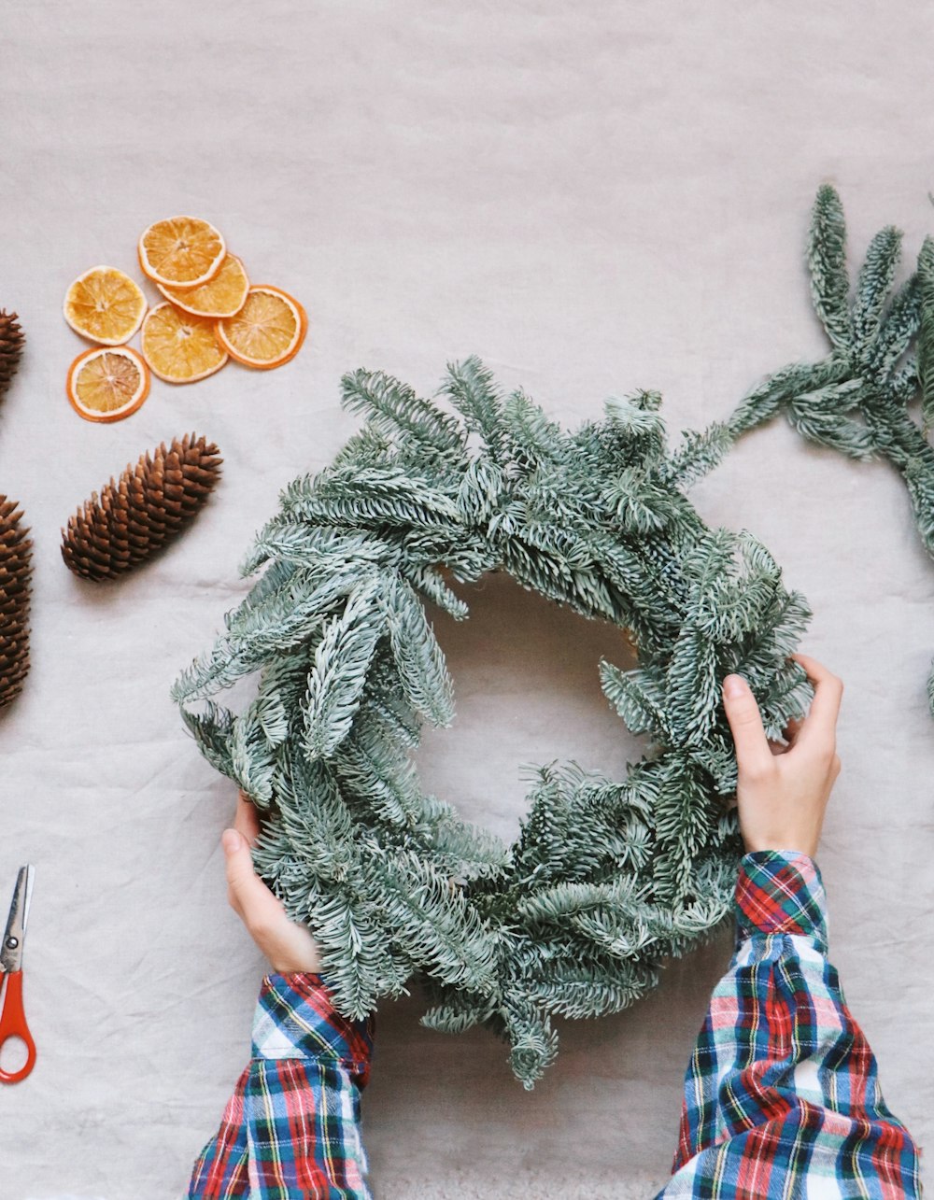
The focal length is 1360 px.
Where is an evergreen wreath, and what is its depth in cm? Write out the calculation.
Position in the image: (395, 682)
Endpoints: (485, 370), (516, 1072)
Span in pixels = sqrt((516 - 485)**2 + (1072 - 370)**2) = 703 px
True span ~ 39.9 cm
Distance = focal length * true span / span in pixels = 1360 * 39.9 / 703 = 77.2 cm
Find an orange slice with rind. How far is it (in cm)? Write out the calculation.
Position in the image: (264, 329)
Endpoints: (228, 353), (300, 305)
Span in pixels = sqrt((300 - 228)**2 + (353 - 305)**2) = 87 px
True span ~ 5.5 cm
Distance = focal length * true span / span in pixels = 1360 * 5.5 / 87 = 86.0 cm
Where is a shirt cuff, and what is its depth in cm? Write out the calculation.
Position in the image: (308, 1023)
Endpoints: (258, 998), (371, 1056)
Span in pixels = sqrt((371 - 258)**2 + (1056 - 998)**2) = 127 px
True span ~ 7.1 cm
Distance = focal length * true span / span in pixels = 1360 * 7.1 / 127 = 76.0 cm
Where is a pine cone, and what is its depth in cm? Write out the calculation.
Position in the image: (141, 509)
Endpoints: (70, 568), (217, 446)
Span in pixels = sqrt((217 - 70)**2 + (568 - 446)**2) = 191 px
True span ~ 11.8 cm
Distance = focal length * true span / span in pixels = 1360 * 11.8 / 191 = 84.0 cm
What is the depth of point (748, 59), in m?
0.883
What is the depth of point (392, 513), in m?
0.777
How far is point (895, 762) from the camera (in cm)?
86.4
